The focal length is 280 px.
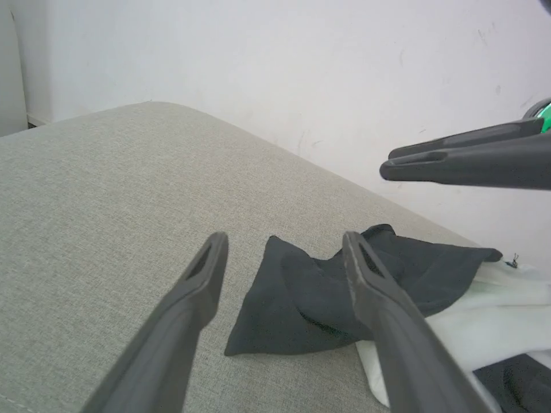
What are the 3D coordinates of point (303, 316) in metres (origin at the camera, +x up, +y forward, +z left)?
(-0.069, 0.178, -0.018)

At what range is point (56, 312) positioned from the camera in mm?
198

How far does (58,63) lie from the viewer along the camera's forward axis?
0.762m

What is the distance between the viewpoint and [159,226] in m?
0.266

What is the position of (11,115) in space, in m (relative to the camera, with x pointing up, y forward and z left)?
(0.268, 0.840, 0.777)

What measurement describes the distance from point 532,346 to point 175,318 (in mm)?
208

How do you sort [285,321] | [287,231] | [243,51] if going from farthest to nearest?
[243,51] → [287,231] → [285,321]

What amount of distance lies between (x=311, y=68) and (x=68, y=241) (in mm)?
535

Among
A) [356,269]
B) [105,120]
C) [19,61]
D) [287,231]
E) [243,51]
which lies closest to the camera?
[356,269]

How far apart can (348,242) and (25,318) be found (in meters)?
0.221

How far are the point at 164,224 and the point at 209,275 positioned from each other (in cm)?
20.5

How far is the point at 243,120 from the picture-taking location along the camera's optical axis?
688mm

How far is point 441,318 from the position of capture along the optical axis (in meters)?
0.194

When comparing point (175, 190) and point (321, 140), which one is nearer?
point (175, 190)

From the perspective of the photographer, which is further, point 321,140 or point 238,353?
point 321,140

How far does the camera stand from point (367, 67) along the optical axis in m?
0.554

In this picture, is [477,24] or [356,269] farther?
[477,24]

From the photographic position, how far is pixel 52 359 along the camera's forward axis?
18.1cm

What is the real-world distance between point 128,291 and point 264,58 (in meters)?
0.552

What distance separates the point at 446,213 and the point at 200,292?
717 millimetres

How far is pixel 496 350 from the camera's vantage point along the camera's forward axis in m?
0.166

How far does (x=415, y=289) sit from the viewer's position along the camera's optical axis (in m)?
0.192

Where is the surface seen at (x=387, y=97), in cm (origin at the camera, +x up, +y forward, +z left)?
(22.9, 57.0, -23.2)
